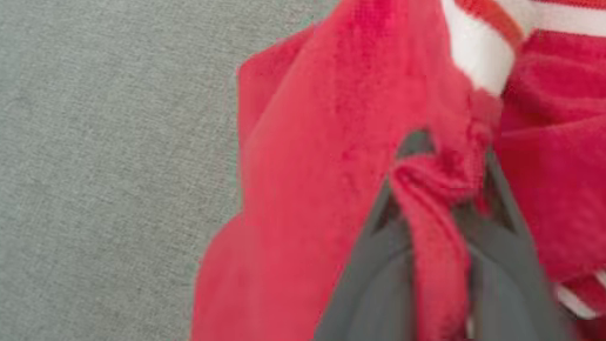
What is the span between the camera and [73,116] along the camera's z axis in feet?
1.006

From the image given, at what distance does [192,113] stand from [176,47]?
0.134 ft

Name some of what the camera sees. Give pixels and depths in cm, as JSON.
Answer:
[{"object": "grey fabric-covered worktop", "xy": [7, 132], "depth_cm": 32.9}]

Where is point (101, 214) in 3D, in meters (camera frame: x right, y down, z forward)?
(-0.082, 0.018, 0.274)

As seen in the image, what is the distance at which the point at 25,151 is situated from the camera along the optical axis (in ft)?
1.035

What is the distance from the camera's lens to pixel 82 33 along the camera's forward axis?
33.1cm

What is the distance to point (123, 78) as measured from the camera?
0.299m

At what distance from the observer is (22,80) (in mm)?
340

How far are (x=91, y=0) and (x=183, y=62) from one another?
0.092 m

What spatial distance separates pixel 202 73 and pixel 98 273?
93 mm

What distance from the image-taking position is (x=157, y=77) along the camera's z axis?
288 millimetres

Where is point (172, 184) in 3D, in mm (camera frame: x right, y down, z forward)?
(-52, 5, 260)

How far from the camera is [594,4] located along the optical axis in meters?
0.113

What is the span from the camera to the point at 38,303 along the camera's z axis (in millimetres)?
277
